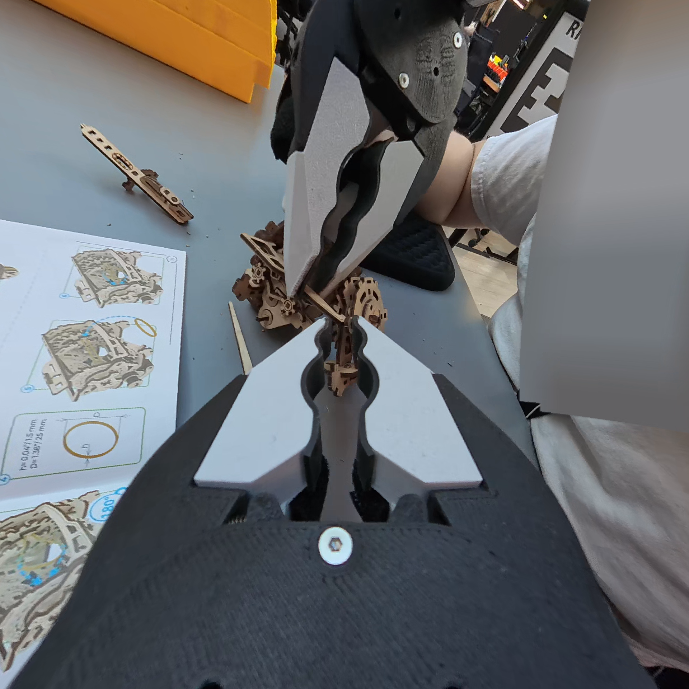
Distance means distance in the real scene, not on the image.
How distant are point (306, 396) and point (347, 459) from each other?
0.110 meters

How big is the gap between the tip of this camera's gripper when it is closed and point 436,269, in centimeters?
20.8

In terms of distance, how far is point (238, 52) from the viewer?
329mm

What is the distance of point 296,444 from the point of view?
0.238 ft

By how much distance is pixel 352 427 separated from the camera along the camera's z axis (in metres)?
0.195

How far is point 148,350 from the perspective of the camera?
0.160m

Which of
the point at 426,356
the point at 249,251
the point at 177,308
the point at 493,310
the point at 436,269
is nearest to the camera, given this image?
the point at 177,308

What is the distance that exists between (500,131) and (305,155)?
839 mm

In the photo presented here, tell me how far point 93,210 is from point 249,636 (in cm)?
25.6

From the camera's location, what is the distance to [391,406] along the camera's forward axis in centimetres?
8.3

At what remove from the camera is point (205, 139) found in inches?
11.57

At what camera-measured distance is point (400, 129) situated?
15.4 cm

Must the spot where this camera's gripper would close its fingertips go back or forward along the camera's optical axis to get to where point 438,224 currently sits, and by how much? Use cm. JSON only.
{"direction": "forward", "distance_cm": 26.6}

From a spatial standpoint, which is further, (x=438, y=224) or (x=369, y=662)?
(x=438, y=224)

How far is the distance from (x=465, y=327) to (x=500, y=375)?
6.1cm

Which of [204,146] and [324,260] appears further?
[204,146]

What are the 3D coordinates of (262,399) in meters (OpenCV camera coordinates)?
(-0.024, 0.016, 0.086)

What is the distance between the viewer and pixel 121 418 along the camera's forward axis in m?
0.136

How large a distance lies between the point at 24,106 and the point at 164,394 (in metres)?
0.259

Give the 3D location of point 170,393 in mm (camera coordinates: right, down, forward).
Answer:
(-91, 26, 152)

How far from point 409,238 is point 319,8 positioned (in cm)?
23.8

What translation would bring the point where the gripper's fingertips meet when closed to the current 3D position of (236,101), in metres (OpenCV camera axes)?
(-0.137, -0.294, 0.214)

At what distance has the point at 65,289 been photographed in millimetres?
160

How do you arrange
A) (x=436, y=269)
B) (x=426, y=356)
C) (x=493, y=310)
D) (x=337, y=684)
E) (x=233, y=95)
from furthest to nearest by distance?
(x=493, y=310)
(x=233, y=95)
(x=436, y=269)
(x=426, y=356)
(x=337, y=684)

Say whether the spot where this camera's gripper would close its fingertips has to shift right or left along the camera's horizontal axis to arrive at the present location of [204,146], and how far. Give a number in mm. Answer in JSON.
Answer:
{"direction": "left", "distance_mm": 139}

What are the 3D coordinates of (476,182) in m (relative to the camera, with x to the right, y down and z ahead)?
(0.162, -0.199, 0.355)

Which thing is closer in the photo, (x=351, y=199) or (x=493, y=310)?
(x=351, y=199)
